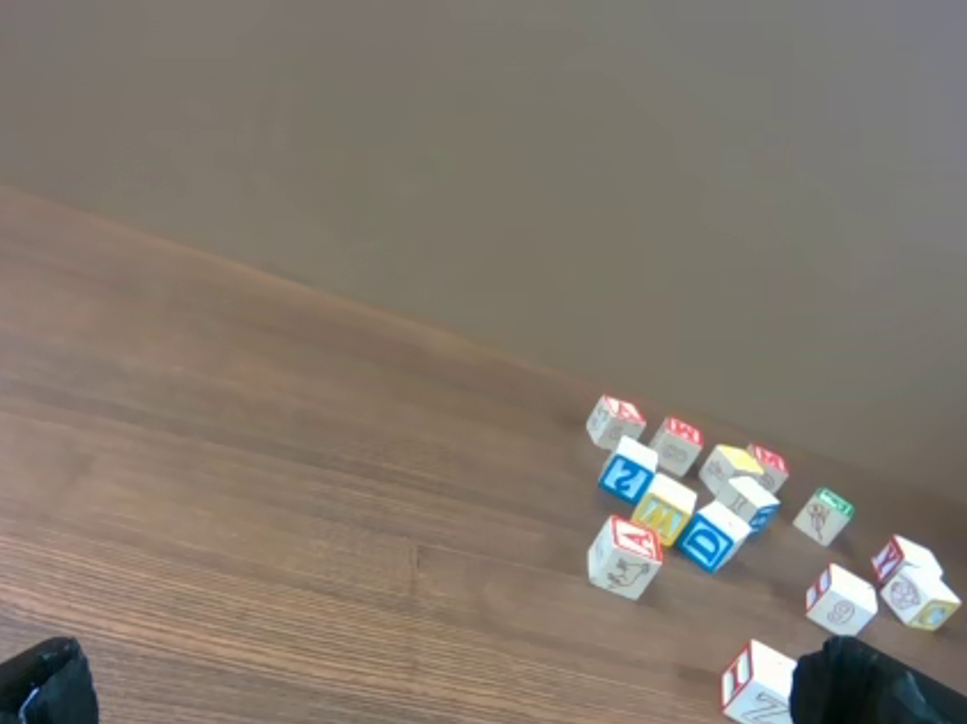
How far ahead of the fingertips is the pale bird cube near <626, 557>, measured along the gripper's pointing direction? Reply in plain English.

In the pointing direction, the distance still to close between the jaws and the pale bird cube near <626, 557> is 26.6 cm.

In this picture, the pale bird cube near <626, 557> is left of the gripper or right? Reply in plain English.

Measured against the claw, the pale bird cube near <626, 557> lies right.

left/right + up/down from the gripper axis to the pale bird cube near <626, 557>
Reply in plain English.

To center the pale bird cube near <626, 557> on the tool axis, the gripper moves 9.2 cm right and 18.2 cm down.

